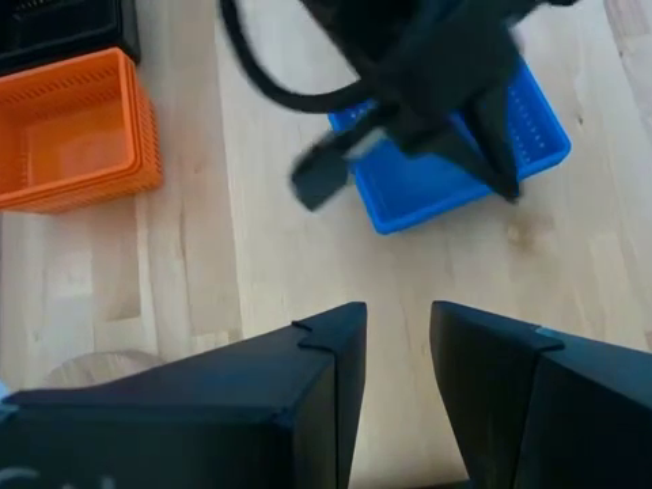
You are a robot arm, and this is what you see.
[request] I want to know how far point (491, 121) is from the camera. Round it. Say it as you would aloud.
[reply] twenty-three centimetres
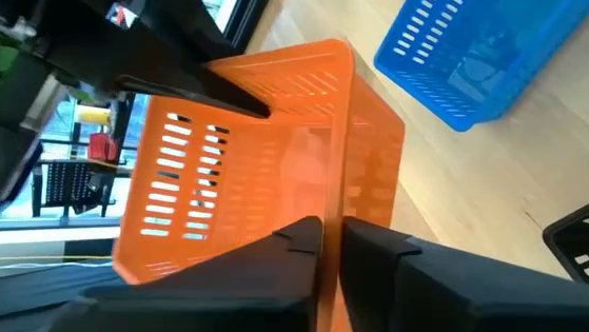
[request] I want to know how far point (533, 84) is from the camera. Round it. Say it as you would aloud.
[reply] twenty-six centimetres
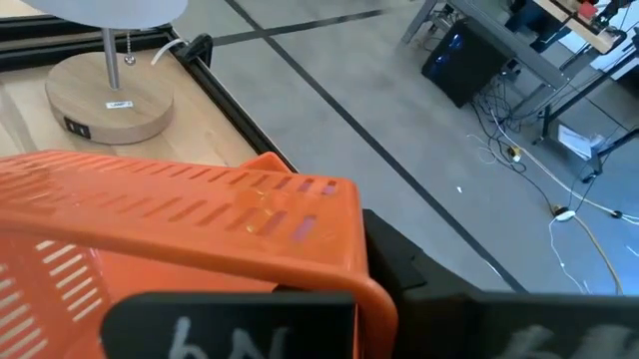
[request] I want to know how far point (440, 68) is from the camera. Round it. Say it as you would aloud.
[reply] two hundred forty centimetres
